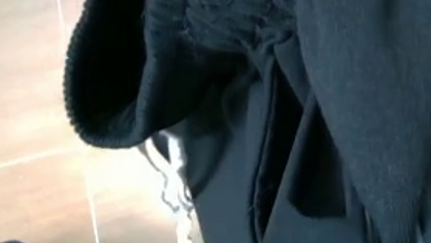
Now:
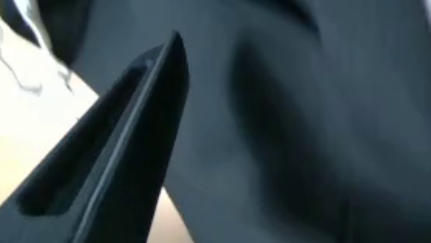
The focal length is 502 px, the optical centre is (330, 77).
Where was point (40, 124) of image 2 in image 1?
[69, 153]
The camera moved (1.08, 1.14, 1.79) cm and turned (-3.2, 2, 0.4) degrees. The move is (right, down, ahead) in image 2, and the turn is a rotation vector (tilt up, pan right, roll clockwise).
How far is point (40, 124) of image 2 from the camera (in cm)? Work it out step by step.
In image 1: (69, 153)
Lens distortion: small
Without the rotation = (69, 153) rotated by (3.2, -2, -0.4) degrees = (49, 128)
Disparity in x = 49 - 40 = 9 px, too small to triangulate
Estimated depth ~ 123.6 cm
